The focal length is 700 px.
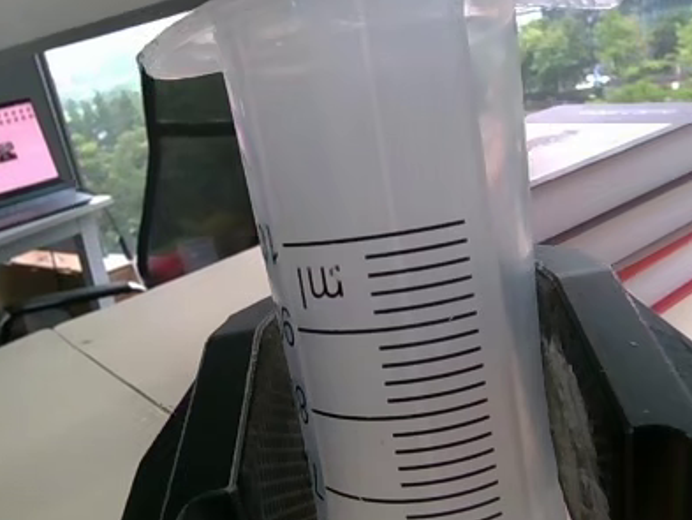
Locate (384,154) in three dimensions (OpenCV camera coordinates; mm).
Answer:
(4, -11, 76)

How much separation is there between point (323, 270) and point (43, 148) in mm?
1325

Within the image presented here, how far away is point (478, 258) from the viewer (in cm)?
7.9

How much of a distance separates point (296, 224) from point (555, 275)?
0.03 meters

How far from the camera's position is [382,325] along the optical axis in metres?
0.08

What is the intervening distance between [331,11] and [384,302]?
3.2cm

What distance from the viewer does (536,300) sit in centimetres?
8.6

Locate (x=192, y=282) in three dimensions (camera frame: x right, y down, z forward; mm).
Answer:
(-140, 21, 646)

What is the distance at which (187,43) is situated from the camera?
3.44 inches

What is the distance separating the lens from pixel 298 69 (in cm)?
7.6

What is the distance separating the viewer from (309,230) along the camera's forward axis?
8.0 centimetres

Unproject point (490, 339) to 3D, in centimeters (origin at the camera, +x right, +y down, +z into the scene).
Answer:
(1.7, 0.9, 8.1)

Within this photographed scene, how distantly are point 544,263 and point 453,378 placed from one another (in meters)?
0.02

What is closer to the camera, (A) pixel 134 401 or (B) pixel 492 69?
(B) pixel 492 69

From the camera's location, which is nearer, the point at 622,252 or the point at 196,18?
the point at 196,18

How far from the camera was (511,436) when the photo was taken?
0.09m

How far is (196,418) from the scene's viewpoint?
0.238 feet

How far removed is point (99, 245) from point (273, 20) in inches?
47.95

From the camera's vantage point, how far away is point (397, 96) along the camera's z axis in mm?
75

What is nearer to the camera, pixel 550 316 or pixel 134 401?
pixel 550 316
